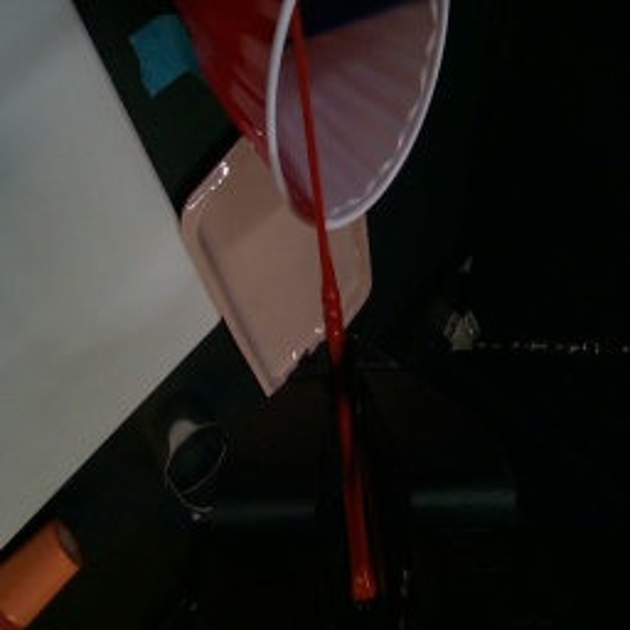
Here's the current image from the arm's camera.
the spot at pixel x=274, y=377/the spot at pixel x=107, y=500 farther from lens ... the spot at pixel x=274, y=377
excess range of the spot at pixel x=87, y=458 relative to the spot at pixel x=8, y=429 ... 5.0cm
farther one between the spot at pixel x=13, y=409 and the spot at pixel x=222, y=286 ... the spot at pixel x=222, y=286
viewer distance to the spot at pixel x=198, y=244 ... 26.6cm
